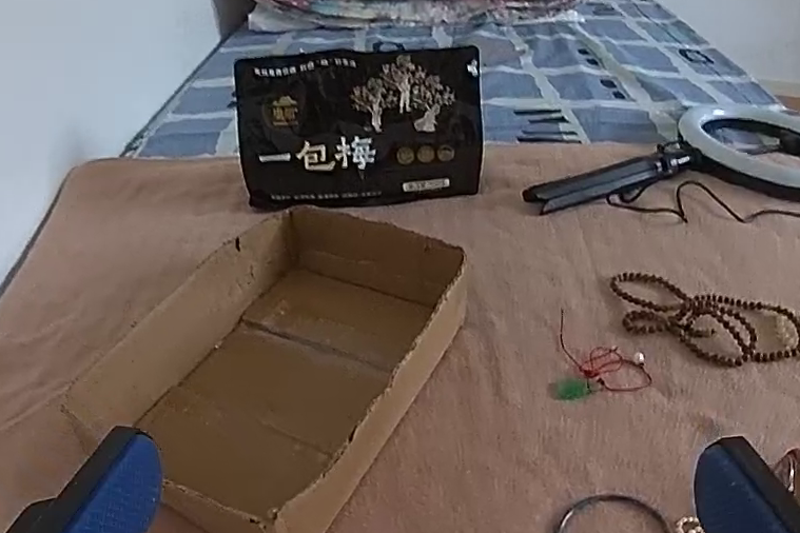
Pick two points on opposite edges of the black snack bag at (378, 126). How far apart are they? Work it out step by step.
True size ≈ 23.3 cm
Edges: (238, 132), (482, 122)
Apparent size = √((482 - 238)² + (132 - 122)²) = 244 px
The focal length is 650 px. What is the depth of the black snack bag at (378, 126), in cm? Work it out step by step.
Distance = focal length × true size / apparent size = 650 × 23.3 / 244 = 62.1 cm
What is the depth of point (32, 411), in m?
0.41
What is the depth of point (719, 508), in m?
0.09
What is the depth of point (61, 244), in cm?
58.2
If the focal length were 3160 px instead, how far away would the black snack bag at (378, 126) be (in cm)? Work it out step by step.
Distance = focal length × true size / apparent size = 3160 × 23.3 / 244 = 301.8 cm
